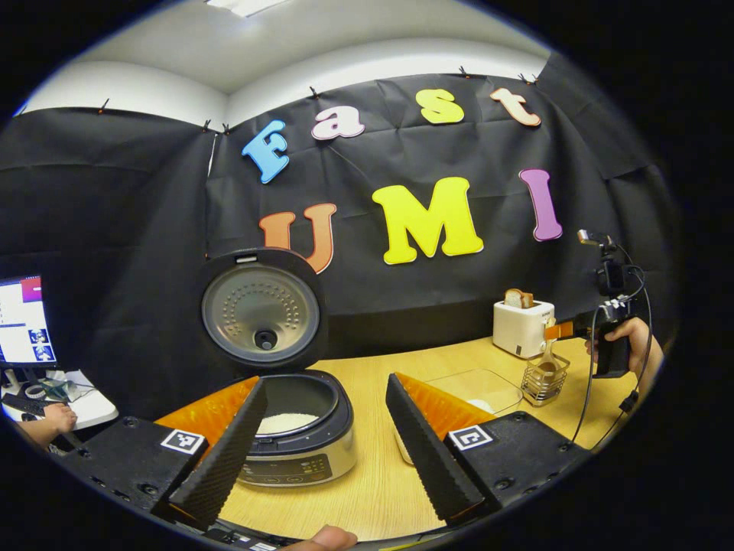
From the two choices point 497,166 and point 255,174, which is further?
point 255,174

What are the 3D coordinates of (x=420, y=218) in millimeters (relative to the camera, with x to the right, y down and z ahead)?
(177, -208, 758)

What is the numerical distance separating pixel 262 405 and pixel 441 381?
530 mm

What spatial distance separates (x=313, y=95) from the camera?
818mm

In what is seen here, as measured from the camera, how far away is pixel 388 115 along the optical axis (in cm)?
75.3

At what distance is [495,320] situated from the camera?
67.7cm

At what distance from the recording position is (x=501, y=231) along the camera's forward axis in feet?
2.278

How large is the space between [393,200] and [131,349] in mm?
1123

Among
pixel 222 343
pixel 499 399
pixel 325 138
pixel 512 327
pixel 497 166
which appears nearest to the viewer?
pixel 222 343

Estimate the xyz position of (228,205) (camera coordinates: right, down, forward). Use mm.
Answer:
(-586, -350, 880)

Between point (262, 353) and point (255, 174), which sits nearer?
point (262, 353)

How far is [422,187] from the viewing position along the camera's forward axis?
2.444 feet

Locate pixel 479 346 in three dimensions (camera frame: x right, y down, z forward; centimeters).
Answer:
(37.7, 25.8, 70.9)

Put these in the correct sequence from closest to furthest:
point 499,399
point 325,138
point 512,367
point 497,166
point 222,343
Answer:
1. point 222,343
2. point 499,399
3. point 512,367
4. point 497,166
5. point 325,138

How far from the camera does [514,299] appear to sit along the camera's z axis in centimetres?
60.7

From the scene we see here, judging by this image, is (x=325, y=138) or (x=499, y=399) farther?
(x=325, y=138)

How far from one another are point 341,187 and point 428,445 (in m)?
0.875

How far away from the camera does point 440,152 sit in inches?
28.38

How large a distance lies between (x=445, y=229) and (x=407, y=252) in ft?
0.495

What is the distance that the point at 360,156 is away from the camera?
794 mm

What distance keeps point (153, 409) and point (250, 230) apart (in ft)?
3.093

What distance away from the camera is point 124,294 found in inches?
20.71

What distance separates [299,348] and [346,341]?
1.526ft
